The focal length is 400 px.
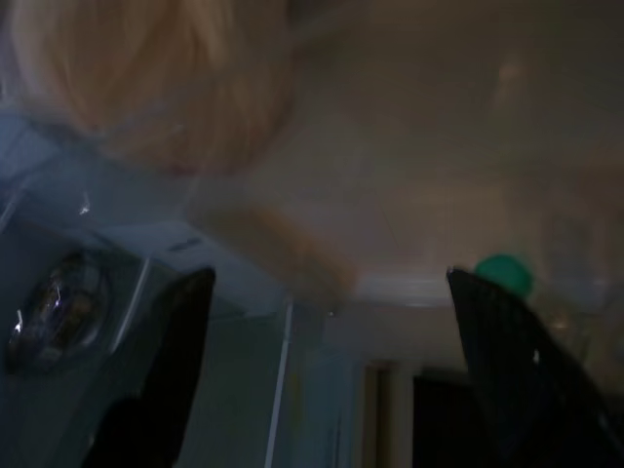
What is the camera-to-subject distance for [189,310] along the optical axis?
88mm

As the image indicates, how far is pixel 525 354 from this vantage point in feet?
0.248

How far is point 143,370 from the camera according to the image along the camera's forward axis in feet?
0.231

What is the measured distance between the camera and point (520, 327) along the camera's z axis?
7.9cm

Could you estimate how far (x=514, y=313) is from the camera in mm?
83

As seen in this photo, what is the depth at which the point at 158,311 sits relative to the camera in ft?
0.278
